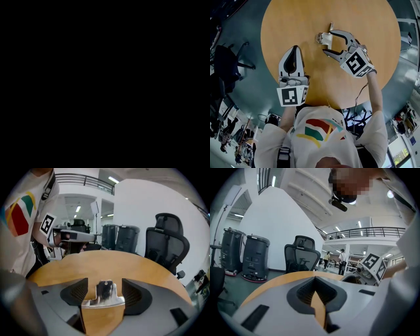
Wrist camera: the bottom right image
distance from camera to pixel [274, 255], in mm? roughly 1341 millimetres
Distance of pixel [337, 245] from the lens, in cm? roughly 428 centimetres
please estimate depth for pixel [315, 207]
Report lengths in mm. roughly 3937 millimetres
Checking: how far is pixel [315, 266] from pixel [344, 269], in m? roughly 2.97 metres
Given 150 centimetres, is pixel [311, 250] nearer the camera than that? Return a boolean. true
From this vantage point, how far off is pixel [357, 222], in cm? roughly 359 centimetres
